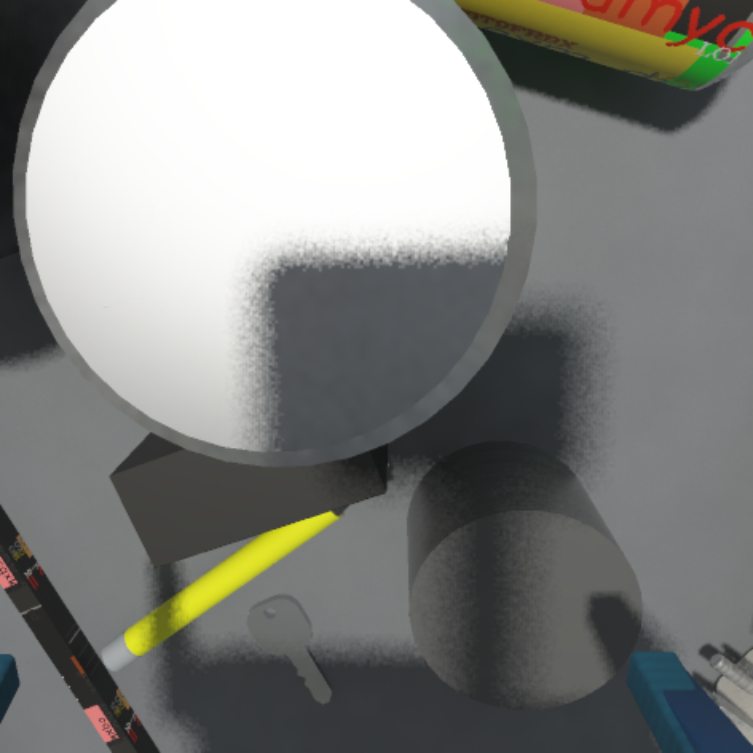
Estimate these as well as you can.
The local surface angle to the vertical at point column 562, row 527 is 90°.
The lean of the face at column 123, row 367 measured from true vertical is 90°.
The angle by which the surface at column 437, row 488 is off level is 90°.
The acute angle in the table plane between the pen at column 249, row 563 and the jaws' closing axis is 39°.
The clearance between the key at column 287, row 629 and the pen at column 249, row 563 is 0.010 metres.
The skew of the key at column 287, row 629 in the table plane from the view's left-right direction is 62°.
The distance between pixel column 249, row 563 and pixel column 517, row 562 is 0.086 metres.
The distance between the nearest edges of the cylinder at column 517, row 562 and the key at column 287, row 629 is 0.041 metres.
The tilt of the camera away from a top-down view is 16°.
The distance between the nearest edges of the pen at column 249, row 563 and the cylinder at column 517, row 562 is 0.012 metres.
